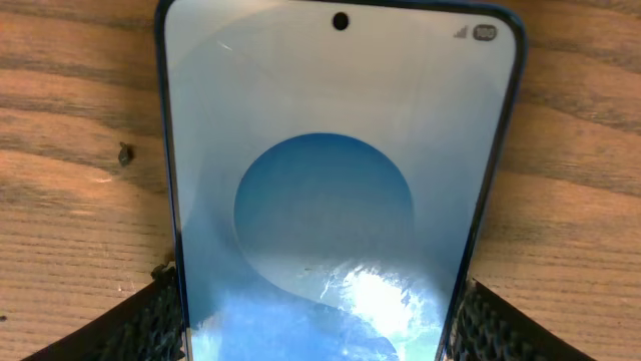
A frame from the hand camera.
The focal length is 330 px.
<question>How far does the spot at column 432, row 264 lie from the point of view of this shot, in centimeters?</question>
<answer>Maybe 8.2 centimeters.</answer>
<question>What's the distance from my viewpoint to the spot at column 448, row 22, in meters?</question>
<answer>It's 0.062 meters away.</answer>
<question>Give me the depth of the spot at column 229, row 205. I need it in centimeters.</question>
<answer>About 7.7 centimeters.</answer>
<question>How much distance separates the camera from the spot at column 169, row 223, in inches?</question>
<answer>The camera is 3.7 inches from the spot at column 169, row 223.</answer>
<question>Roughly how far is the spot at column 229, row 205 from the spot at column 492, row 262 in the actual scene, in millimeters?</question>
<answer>My estimate is 76 millimeters.</answer>
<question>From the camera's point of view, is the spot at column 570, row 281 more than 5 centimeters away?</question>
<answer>Yes</answer>
